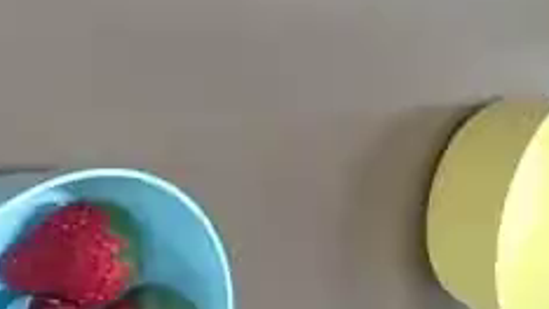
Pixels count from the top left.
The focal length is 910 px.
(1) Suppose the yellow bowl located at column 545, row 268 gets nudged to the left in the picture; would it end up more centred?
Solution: Yes.
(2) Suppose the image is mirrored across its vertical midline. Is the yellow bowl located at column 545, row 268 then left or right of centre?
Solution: Left.
